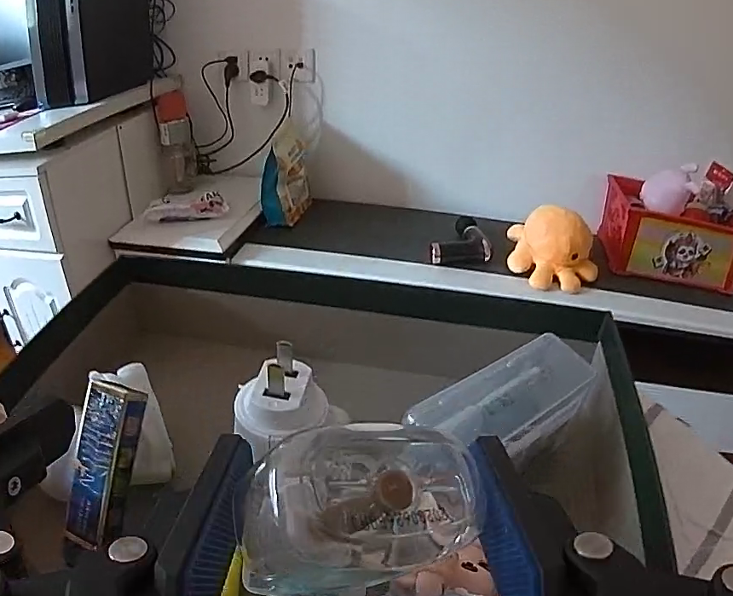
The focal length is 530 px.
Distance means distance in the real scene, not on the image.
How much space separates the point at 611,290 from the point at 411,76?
64.5 cm

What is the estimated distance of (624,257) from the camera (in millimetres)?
1029

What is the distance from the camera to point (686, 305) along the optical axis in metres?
0.949

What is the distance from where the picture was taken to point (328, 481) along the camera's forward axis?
10.8cm

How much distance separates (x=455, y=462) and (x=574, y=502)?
0.136 meters

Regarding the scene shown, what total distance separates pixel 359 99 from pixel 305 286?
3.335 feet

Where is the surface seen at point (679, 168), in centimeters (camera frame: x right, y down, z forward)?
(71.6, -30.1, 102.5)

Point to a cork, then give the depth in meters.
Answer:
(360, 505), 0.105 meters

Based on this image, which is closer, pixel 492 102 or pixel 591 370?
pixel 591 370

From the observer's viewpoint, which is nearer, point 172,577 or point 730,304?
point 172,577

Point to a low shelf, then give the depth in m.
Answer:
(365, 235), 1.147 m

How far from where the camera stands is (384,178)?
126.9cm

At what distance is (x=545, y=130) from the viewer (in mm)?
1128

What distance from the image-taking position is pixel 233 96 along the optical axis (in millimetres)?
1220

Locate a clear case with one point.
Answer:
(506, 395)

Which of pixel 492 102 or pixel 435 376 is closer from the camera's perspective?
pixel 435 376

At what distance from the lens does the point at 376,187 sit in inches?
50.55

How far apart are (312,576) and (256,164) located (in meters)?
1.284

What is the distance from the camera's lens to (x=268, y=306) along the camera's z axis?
285 mm

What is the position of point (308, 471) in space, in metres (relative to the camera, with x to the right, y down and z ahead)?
(-0.012, 0.037, 0.108)
